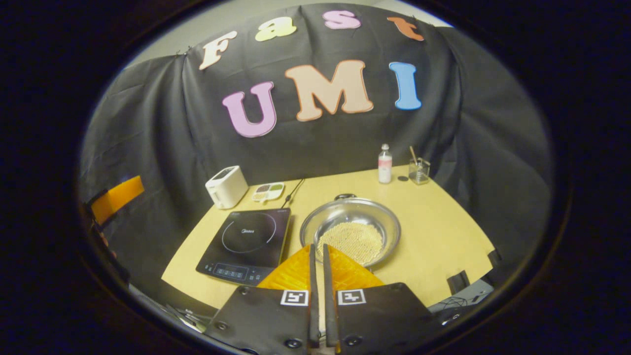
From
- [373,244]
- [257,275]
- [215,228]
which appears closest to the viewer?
[257,275]

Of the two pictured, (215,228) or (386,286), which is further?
(215,228)

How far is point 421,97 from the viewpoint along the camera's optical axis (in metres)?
0.569

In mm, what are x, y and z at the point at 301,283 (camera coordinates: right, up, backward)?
(-9, -73, -80)

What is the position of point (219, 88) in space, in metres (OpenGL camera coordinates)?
(-0.464, 0.507, -0.520)

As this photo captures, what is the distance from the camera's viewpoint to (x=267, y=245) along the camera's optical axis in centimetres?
39.2

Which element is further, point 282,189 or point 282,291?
point 282,189

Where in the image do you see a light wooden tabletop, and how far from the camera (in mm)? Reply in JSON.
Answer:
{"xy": [434, 236], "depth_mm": 351}

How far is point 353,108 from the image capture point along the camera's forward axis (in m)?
0.638

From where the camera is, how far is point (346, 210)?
1.682ft

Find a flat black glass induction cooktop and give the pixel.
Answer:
[246,240]

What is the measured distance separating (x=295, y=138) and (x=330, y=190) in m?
0.321

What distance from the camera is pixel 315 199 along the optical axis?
0.670 meters

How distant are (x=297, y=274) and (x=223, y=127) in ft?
2.589

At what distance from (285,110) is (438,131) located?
33.20 inches

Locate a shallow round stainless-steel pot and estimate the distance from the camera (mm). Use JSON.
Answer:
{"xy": [350, 231], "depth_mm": 462}

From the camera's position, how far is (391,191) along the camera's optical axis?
2.082 ft

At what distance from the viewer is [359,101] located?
617 mm

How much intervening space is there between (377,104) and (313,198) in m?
0.583

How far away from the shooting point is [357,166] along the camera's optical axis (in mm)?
802

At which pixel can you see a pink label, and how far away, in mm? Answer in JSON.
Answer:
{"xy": [384, 165], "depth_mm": 645}
